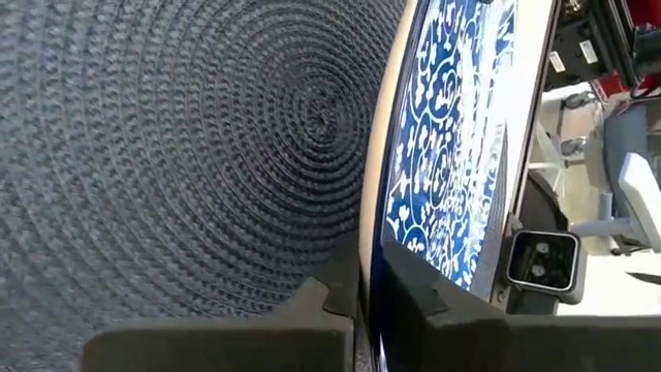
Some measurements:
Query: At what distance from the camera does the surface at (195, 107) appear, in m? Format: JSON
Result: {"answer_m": 0.13}
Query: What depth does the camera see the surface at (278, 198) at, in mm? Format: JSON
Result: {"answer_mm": 153}
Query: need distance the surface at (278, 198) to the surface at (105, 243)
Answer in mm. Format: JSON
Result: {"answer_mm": 68}
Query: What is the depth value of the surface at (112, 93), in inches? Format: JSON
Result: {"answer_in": 5}
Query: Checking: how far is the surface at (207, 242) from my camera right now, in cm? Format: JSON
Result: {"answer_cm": 13}
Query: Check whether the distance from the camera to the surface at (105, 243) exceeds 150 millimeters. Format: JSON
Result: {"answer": false}
